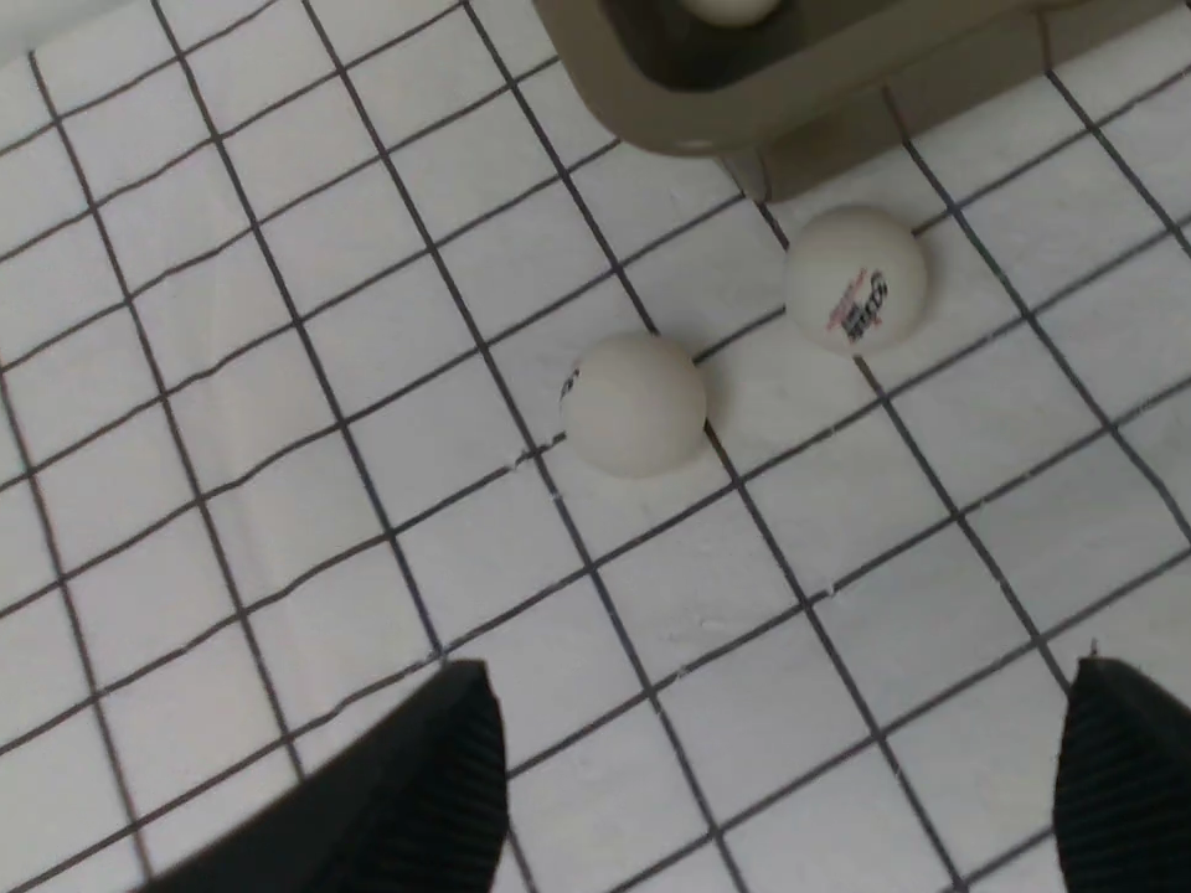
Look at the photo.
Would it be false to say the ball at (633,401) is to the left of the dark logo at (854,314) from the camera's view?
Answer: no
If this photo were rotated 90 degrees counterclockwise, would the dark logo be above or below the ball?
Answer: above
